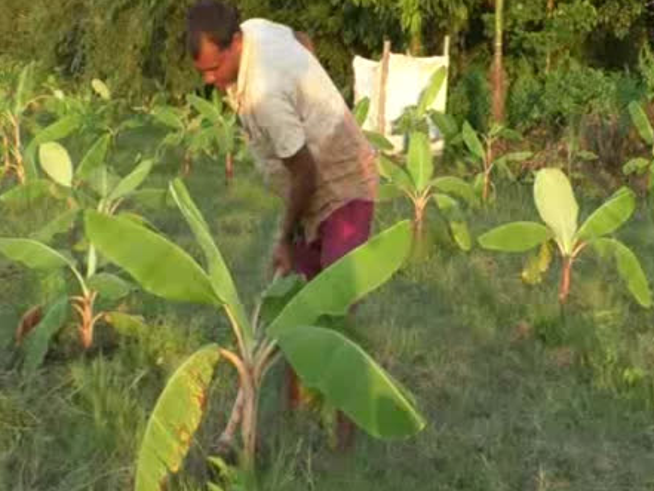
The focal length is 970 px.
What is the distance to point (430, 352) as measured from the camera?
419 centimetres

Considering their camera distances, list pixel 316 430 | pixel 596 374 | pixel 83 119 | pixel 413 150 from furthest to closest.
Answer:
pixel 83 119, pixel 413 150, pixel 596 374, pixel 316 430

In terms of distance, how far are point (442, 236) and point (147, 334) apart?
2.82m

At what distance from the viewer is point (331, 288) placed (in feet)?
7.82

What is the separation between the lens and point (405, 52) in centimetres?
1261

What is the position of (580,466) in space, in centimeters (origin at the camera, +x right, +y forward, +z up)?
(80, 309, -70)

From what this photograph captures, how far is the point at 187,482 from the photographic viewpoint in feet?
8.39

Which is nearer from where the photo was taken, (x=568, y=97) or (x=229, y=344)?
(x=229, y=344)

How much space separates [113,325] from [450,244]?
2868mm

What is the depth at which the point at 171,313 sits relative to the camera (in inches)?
181

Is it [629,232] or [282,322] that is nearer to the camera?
[282,322]

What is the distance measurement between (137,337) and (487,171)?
4145mm

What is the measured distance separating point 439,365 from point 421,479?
1.14 m

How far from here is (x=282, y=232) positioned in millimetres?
3269

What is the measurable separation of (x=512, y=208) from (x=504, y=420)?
435cm

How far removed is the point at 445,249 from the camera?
20.7ft

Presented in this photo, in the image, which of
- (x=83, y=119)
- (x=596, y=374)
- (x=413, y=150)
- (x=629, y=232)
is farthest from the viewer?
(x=83, y=119)

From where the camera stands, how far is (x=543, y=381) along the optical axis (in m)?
3.89

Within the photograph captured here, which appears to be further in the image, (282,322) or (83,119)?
(83,119)

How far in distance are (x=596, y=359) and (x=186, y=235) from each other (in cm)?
350

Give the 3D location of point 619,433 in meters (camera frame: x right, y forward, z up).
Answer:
(1.01, 3.38, -0.65)

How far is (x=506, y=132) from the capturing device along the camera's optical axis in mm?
8502

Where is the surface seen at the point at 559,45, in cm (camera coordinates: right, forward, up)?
(291, 1212, 251)
